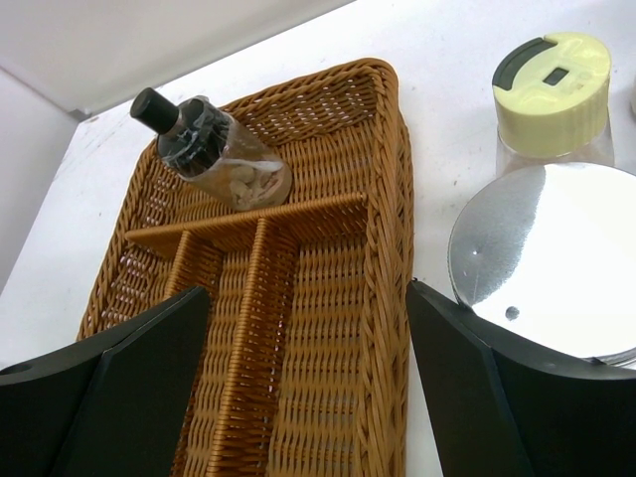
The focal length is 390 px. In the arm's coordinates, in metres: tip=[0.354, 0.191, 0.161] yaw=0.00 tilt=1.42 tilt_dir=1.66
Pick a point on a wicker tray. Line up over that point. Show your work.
Wicker tray: pixel (299, 392)
Going straight down, the gripper lands at: (384, 341)
Offset right in the image ≈ -0.086 m
Offset up in the image ≈ -0.011 m
Image right, in the arm's axes = (cos(yaw), sin(yaw)) = (cos(0.00), sin(0.00)) = (1.000, 0.000)
Image up, in the arm's axes = (-sin(yaw), cos(yaw)) = (0.000, 1.000)
Move = offset right * image right + offset up * image up = -0.086 * (1.000, 0.000) + (-0.011) * (0.000, 1.000) = (-0.086, -0.011) m
New position = tip + move = (0.354, 0.191) + (-0.086, -0.011) = (0.268, 0.180) m
Length of the move = sqrt((-0.086)^2 + (-0.011)^2) = 0.087 m
Already lined up (within 0.02 m)? 0.087 >= 0.02, so no
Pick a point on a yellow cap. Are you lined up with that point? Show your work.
Yellow cap: pixel (551, 84)
Going straight down, the gripper lands at: (384, 341)
Offset right in the image ≈ 0.106 m
Offset up in the image ≈ 0.085 m
Image right, in the arm's axes = (cos(yaw), sin(yaw)) = (cos(0.00), sin(0.00)) = (1.000, 0.000)
Image up, in the arm's axes = (-sin(yaw), cos(yaw)) = (0.000, 1.000)
Move = offset right * image right + offset up * image up = 0.106 * (1.000, 0.000) + 0.085 * (0.000, 1.000) = (0.106, 0.085) m
New position = tip + move = (0.354, 0.191) + (0.106, 0.085) = (0.460, 0.276) m
Length of the move = sqrt(0.106^2 + 0.085^2) = 0.136 m
Lined up (within 0.02 m)? 0.136 >= 0.02, so no
